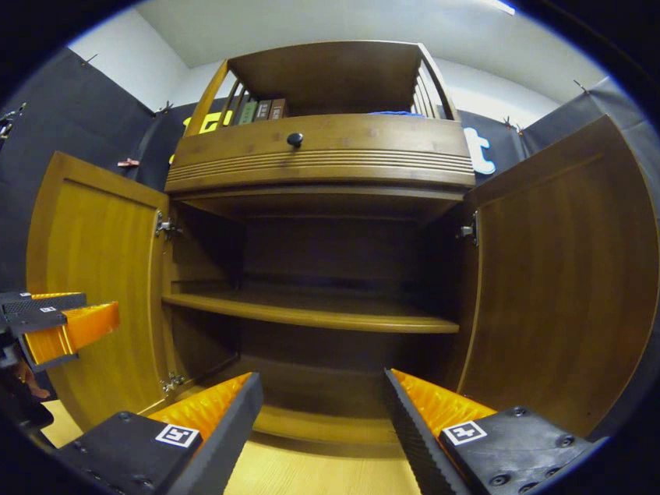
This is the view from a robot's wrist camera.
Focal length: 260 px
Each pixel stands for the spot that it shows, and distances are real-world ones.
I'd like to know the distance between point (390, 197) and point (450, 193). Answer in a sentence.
Between point (390, 197) and point (450, 193), the distance is 100 mm.
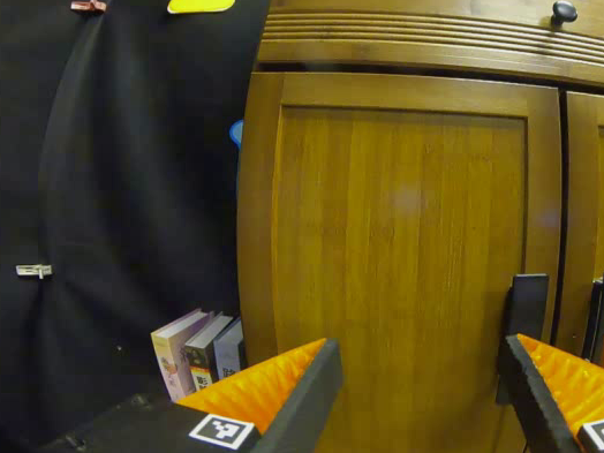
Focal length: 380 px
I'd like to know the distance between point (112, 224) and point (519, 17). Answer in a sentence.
Between point (112, 224) and point (519, 17), the distance is 887 mm.
